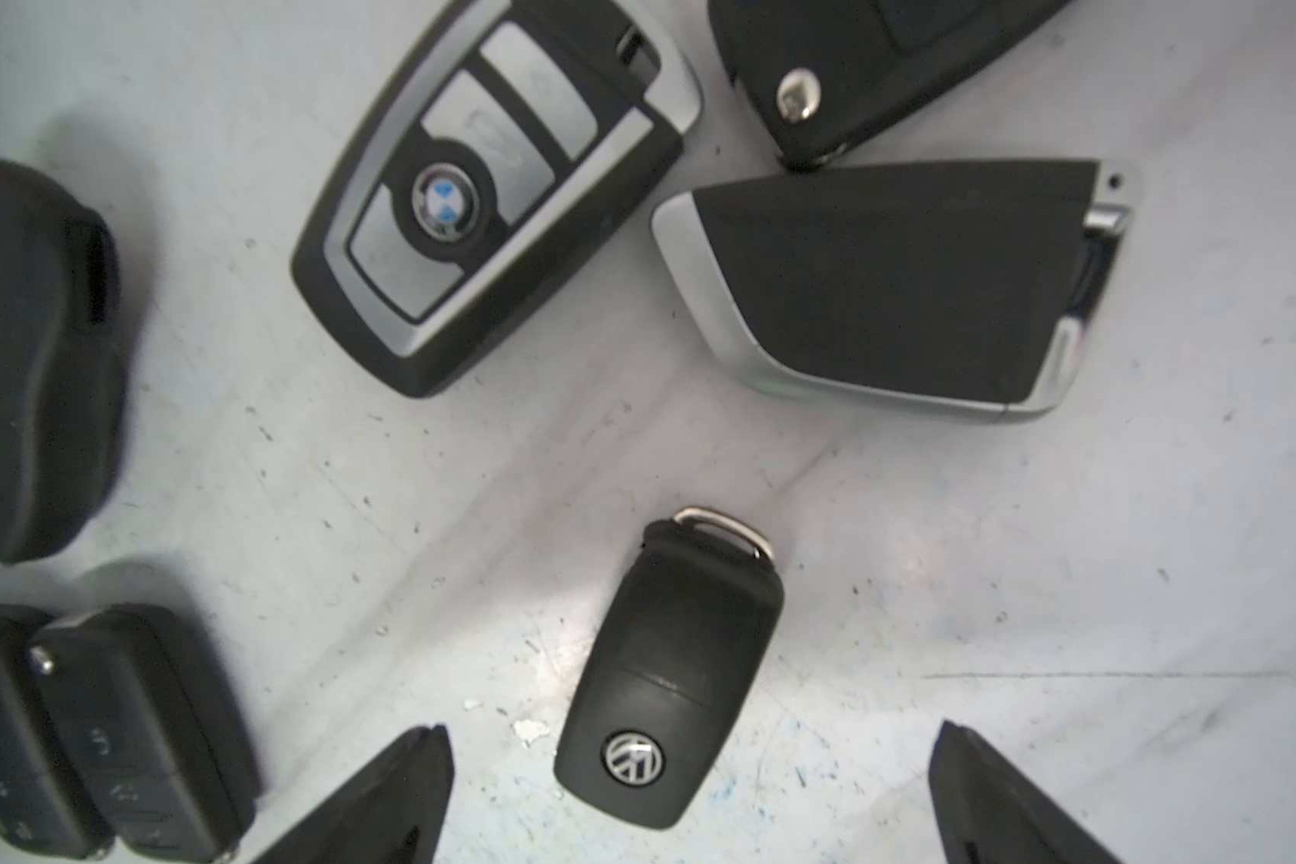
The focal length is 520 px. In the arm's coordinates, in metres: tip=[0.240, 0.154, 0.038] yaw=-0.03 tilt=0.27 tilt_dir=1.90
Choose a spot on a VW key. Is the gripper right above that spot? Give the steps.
VW key: at (675, 678)
Spot straight below the gripper: (698, 717)
Error right in the picture ≈ -0.004 m
Error up in the picture ≈ 0.008 m
Picture right, in the arm's axes = (cos(yaw), sin(yaw)) = (cos(-0.03), sin(-0.03)) = (1.000, -0.030)
Picture up, in the arm's axes = (-sin(yaw), cos(yaw)) = (0.030, 1.000)
Move = error right × picture right + error up × picture up = -0.004 × (1.000, -0.030) + 0.008 × (0.030, 1.000) = (-0.004, 0.008) m
Target = tip + move = (0.240, 0.154) + (-0.004, 0.008) = (0.236, 0.162) m
Length of the move = √((-0.004)² + 0.008²) = 0.009 m
Lined up (within 0.02 m)? 0.009 < 0.02, so yes
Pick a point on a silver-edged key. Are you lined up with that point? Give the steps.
Silver-edged key: at (892, 288)
Spot straight below the gripper: (698, 717)
Error right in the picture ≈ 0.032 m
Error up in the picture ≈ 0.078 m
Picture right, in the arm's axes = (cos(yaw), sin(yaw)) = (cos(-0.03), sin(-0.03)) = (1.000, -0.030)
Picture up, in the arm's axes = (-sin(yaw), cos(yaw)) = (0.030, 1.000)
Move = error right × picture right + error up × picture up = 0.032 × (1.000, -0.030) + 0.078 × (0.030, 1.000) = (0.034, 0.077) m
Target = tip + move = (0.240, 0.154) + (0.034, 0.077) = (0.274, 0.231) m
Length of the move = √(0.034² + 0.077²) = 0.084 m
Lined up (within 0.02 m)? 0.084 ≥ 0.02, so no
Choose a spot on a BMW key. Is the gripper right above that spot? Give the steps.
BMW key: at (492, 200)
Spot straight below the gripper: (698, 717)
Error right in the picture ≈ -0.035 m
Error up in the picture ≈ 0.091 m
Picture right, in the arm's axes = (cos(yaw), sin(yaw)) = (cos(-0.03), sin(-0.03)) = (1.000, -0.030)
Picture up, in the arm's axes = (-sin(yaw), cos(yaw)) = (0.030, 1.000)
Move = error right × picture right + error up × picture up = -0.035 × (1.000, -0.030) + 0.091 × (0.030, 1.000) = (-0.032, 0.092) m
Target = tip + move = (0.240, 0.154) + (-0.032, 0.092) = (0.208, 0.246) m
Length of the move = √((-0.032)² + 0.092²) = 0.097 m
Lined up (within 0.02 m)? 0.097 ≥ 0.02, so no
